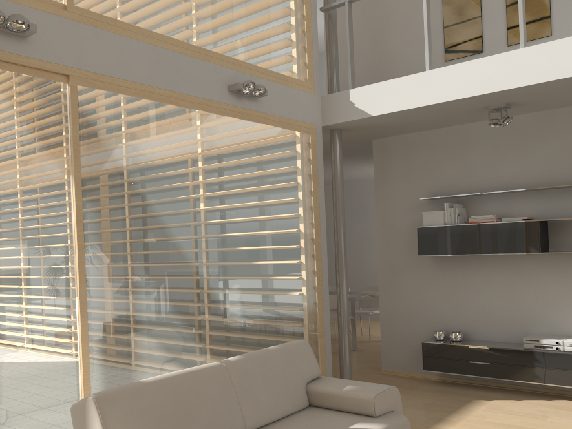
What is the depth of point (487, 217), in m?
5.654
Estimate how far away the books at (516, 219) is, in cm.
548.0
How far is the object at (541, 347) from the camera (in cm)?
536.4
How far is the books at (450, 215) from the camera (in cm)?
591.3
